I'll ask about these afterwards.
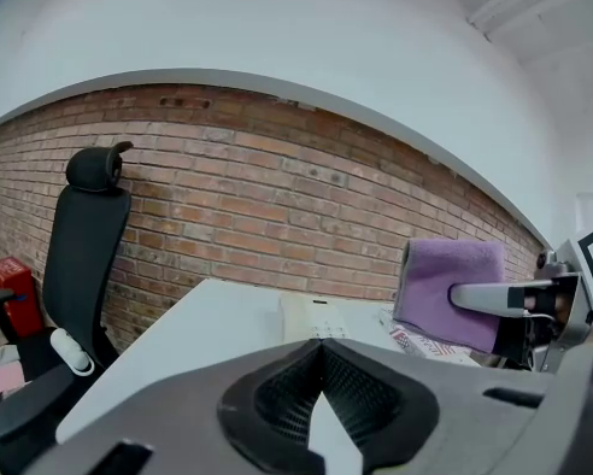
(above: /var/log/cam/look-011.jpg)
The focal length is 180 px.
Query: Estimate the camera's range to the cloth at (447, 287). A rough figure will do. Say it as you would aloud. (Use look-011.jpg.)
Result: Fifteen centimetres.
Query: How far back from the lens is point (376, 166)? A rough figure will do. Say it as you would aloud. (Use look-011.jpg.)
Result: Sixty-seven centimetres.
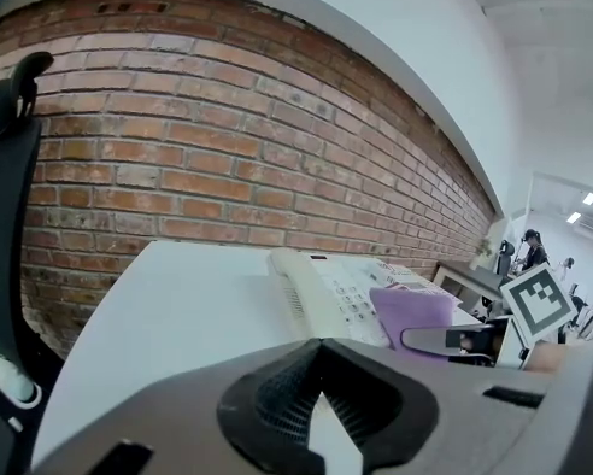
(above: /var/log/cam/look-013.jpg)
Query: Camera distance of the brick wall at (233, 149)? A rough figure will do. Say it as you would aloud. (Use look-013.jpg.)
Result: Forty-four centimetres.
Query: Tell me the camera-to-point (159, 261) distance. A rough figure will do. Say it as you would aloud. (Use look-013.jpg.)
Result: Thirty-four centimetres.
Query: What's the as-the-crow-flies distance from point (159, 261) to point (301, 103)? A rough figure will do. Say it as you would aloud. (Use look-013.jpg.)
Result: Fifty-four centimetres.
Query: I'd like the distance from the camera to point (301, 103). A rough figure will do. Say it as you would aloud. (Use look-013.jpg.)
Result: Forty-six centimetres.
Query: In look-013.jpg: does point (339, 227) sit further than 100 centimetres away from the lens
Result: No.
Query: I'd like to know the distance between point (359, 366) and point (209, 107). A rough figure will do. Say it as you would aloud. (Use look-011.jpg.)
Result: Eighty-two centimetres.
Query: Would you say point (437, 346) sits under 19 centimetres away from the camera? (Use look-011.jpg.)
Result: No.
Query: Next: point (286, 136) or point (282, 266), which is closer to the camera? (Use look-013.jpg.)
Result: Point (282, 266).
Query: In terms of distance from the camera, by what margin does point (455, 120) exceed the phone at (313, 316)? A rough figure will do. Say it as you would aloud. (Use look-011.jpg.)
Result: Fourteen centimetres.
